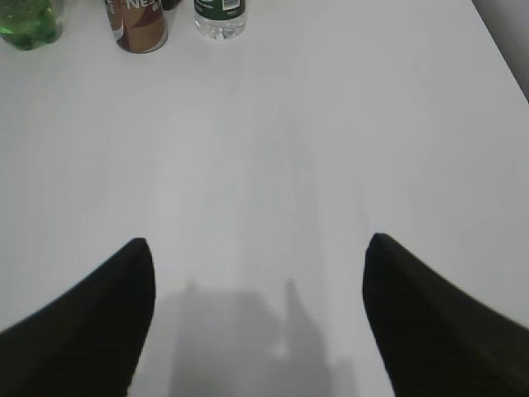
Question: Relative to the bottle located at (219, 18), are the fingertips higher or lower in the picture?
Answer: lower

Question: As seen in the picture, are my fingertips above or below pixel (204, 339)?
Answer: above

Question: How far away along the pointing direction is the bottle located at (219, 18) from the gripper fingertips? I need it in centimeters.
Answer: 28.3

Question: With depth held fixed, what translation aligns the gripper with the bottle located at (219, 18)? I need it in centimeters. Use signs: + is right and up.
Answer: -3.2, 5.7

